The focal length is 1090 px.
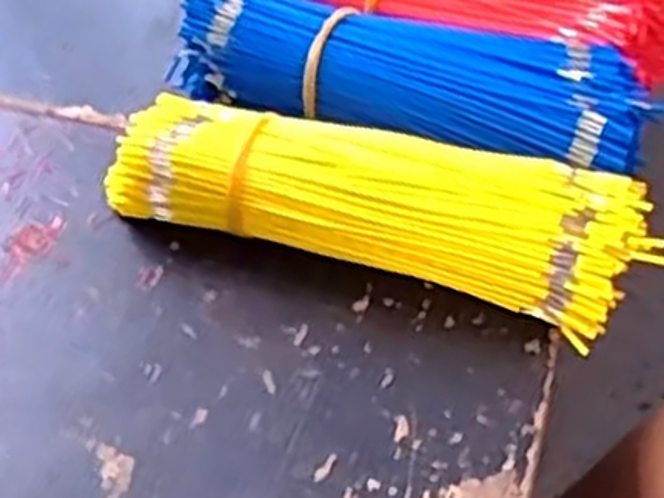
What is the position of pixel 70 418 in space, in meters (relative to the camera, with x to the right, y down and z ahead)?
(-0.111, 0.072, 0.461)

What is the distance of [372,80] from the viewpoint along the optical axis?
53.8cm

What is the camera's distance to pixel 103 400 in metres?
0.468

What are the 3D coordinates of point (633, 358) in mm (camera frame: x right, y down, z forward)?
(310, 112, 1108)

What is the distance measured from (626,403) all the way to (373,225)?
0.699m

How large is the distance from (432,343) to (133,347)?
0.437 ft

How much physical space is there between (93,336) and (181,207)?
73 mm

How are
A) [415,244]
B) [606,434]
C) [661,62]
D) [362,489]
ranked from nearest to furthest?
[362,489] → [415,244] → [661,62] → [606,434]

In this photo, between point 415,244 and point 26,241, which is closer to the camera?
point 415,244

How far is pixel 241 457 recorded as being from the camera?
44.5 cm

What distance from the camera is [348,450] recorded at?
0.444 metres

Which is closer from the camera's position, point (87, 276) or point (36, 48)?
point (87, 276)

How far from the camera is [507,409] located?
0.454 meters

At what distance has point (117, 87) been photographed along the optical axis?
2.003 ft

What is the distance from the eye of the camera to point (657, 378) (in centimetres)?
110.3

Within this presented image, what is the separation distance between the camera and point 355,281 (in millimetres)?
505

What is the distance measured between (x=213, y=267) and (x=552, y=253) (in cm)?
16.0

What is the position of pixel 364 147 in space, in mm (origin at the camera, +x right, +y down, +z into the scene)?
(15, -46, 496)

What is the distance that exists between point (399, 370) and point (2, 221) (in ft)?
0.715

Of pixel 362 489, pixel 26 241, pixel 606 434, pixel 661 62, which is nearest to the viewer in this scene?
pixel 362 489

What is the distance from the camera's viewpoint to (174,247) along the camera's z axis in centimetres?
52.7

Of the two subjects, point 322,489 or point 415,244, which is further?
point 415,244

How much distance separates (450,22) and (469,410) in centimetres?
23.0
